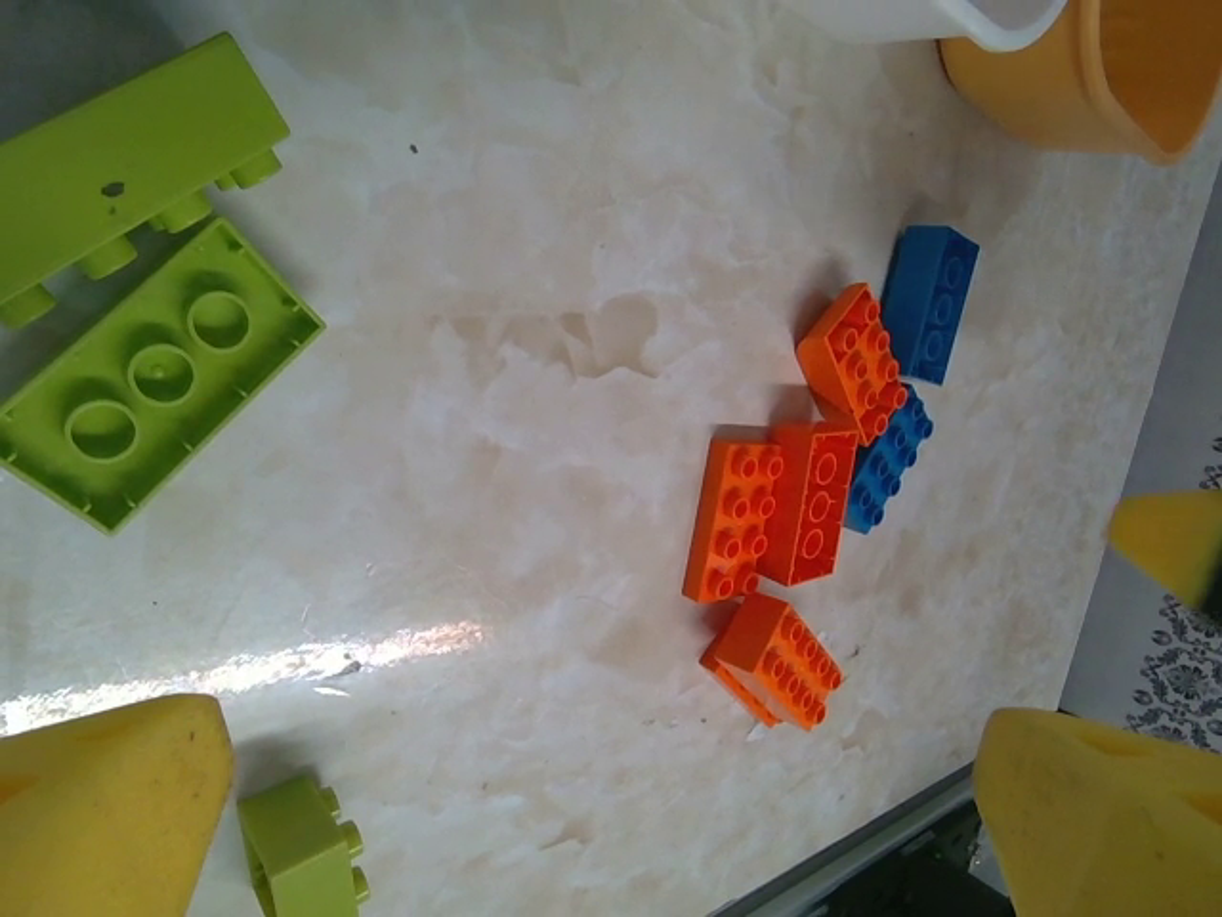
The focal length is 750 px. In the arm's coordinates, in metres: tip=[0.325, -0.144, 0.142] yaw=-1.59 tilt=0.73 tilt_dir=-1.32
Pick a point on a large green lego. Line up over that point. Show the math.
Large green lego: pixel (128, 402)
Going straight down, the gripper lands at: (271, 493)
Offset right in the image ≈ -0.029 m
Offset up in the image ≈ 0.028 m
Image right, in the arm's axes = (cos(yaw), sin(yaw)) = (cos(-1.59), sin(-1.59)) = (-0.019, -1.000)
Image up, in the arm's axes = (-sin(yaw), cos(yaw)) = (1.000, -0.019)
Move = offset right × image right + offset up × image up = -0.029 × (-0.019, -1.000) + 0.028 × (1.000, -0.019) = (0.029, 0.028) m
Goal = tip + move = (0.325, -0.144) + (0.029, 0.028) = (0.354, -0.116) m
Distance to move = √(0.029² + 0.028²) = 0.040 m
Already lined up (within 0.02 m)? 0.040 ≥ 0.02, so no
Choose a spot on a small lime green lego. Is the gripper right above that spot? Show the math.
Small lime green lego: pixel (298, 854)
Going straight down, the gripper lands at: (271, 493)
Offset right in the image ≈ -0.011 m (as if seen from straight overhead; perspective puts the point's pixel right of the landing spot)
Offset up in the image ≈ -0.086 m
Image right, in the arm's axes = (cos(yaw), sin(yaw)) = (cos(-1.59), sin(-1.59)) = (-0.019, -1.000)
Image up, in the arm's axes = (-sin(yaw), cos(yaw)) = (1.000, -0.019)
Move = offset right × image right + offset up × image up = -0.011 × (-0.019, -1.000) + (-0.086) × (1.000, -0.019) = (-0.086, 0.013) m
Goal = tip + move = (0.325, -0.144) + (-0.086, 0.013) = (0.239, -0.131) m
Distance to move = √((-0.086)² + 0.013²) = 0.087 m
Lined up (within 0.02 m)? 0.087 ≥ 0.02, so no
